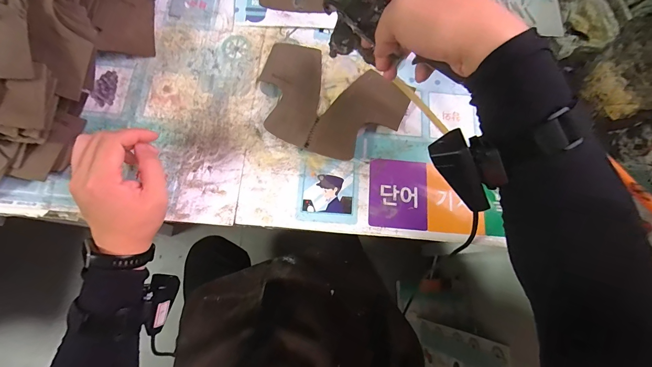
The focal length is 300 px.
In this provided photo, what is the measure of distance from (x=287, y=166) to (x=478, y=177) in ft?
0.705

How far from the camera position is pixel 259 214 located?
1.168ft

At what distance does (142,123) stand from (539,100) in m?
0.417

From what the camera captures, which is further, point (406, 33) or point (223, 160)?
point (223, 160)

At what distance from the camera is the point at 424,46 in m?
0.228

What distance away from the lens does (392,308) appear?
579 millimetres

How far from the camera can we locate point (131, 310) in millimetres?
334

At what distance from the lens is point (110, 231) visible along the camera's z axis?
308 mm

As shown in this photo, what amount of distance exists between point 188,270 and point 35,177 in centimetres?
47.7

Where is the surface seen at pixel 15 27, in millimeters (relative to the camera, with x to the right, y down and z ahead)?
(-310, -156, 303)

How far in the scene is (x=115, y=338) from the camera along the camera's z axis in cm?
32.1

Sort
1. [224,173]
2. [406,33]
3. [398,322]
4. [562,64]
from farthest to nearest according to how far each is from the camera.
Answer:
1. [398,322]
2. [562,64]
3. [224,173]
4. [406,33]

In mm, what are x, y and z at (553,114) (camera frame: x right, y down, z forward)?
(151, -46, 201)

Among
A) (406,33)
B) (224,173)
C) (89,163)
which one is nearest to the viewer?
(406,33)

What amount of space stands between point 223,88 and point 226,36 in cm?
8.2

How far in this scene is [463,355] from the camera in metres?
0.783

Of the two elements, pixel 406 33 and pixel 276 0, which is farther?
pixel 276 0

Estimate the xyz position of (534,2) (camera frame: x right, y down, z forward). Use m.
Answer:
(0.310, -0.269, 0.451)

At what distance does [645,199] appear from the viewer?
0.266 metres

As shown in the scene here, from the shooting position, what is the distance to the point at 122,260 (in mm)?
320

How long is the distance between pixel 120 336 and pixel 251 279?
1.031 feet

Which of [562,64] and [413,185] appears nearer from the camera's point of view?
[413,185]

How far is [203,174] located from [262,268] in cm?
33.9
